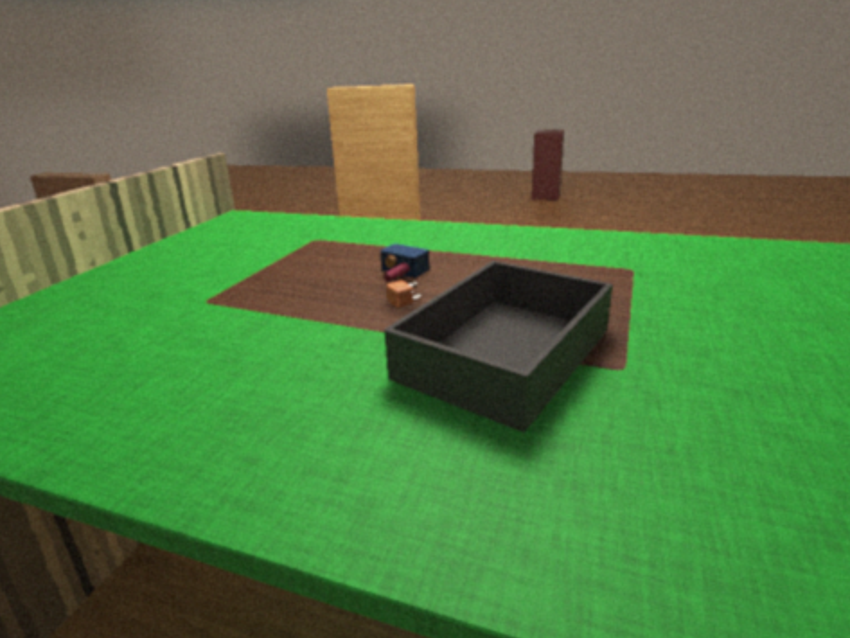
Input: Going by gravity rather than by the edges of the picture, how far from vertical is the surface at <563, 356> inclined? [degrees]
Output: 0°
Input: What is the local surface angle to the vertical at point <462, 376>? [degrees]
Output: 0°
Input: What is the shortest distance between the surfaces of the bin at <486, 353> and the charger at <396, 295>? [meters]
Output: 0.100 m
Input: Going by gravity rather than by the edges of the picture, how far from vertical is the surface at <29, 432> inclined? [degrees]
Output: 90°
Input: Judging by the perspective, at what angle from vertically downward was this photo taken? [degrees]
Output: 63°
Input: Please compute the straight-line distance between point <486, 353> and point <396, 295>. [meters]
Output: 0.198 m
